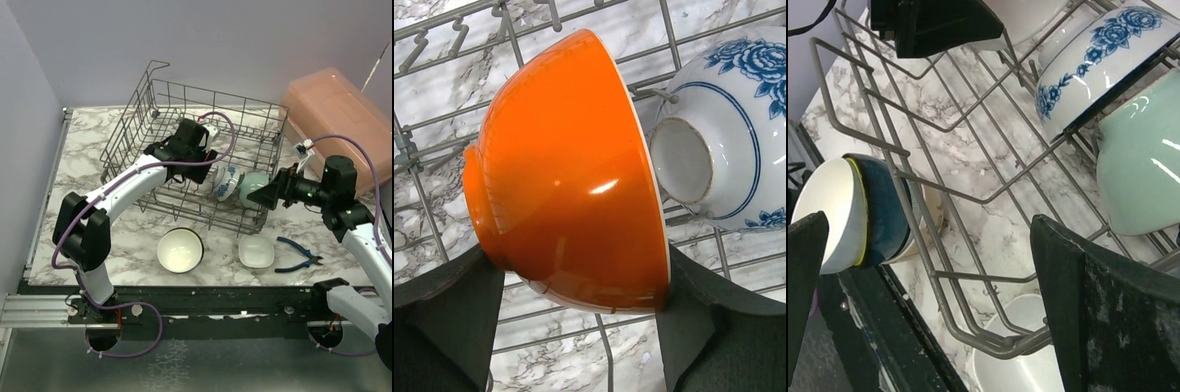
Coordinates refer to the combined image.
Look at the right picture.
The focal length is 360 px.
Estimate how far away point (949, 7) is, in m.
0.24
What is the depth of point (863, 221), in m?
0.33
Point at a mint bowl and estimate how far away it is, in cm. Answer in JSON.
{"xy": [1167, 153], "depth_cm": 18.1}
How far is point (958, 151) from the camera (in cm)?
45.5
